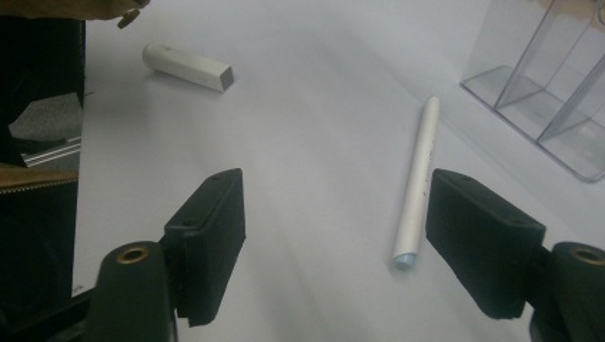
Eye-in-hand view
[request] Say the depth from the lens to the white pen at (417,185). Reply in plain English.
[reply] From where the picture was taken, the white pen at (417,185) is about 0.200 metres away.
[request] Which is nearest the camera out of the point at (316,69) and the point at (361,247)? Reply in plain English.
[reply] Comparing the point at (316,69) and the point at (361,247), the smaller distance from the camera belongs to the point at (361,247).
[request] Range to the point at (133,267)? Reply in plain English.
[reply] The distance from the camera to the point at (133,267) is 0.060 metres.
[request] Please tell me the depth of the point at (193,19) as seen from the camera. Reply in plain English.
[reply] The camera sees the point at (193,19) at a depth of 0.374 metres.
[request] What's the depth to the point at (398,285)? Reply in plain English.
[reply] The camera is separated from the point at (398,285) by 0.173 metres.
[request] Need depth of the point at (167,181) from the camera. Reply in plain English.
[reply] The picture puts the point at (167,181) at a depth of 0.225 metres.
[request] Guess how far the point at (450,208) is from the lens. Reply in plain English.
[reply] The point at (450,208) sits 0.088 metres from the camera.
